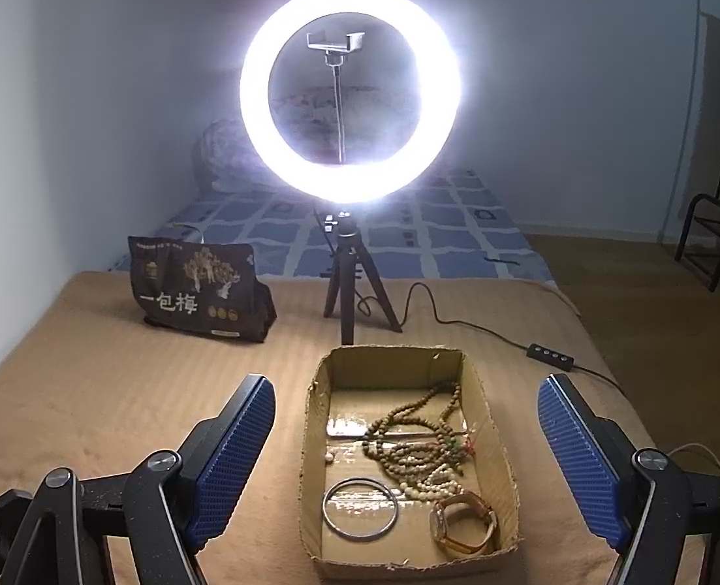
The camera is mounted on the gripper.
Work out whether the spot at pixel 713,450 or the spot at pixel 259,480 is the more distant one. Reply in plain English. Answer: I'd go with the spot at pixel 713,450.
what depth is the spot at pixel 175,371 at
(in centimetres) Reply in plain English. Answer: It's about 51.7 cm away.
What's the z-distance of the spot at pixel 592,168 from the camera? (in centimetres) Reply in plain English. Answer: Estimated at 160.4 cm.
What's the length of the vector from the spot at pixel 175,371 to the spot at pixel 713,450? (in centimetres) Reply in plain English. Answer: It comes to 113.9 cm.
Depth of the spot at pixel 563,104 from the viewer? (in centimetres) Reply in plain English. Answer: It's 147.4 cm away.
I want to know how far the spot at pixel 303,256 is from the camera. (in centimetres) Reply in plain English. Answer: About 85.9 cm from the camera.
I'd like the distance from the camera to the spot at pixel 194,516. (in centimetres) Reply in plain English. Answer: Roughly 6.9 cm.
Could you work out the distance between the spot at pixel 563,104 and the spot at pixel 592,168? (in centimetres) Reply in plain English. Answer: I'd say 34.7 cm.
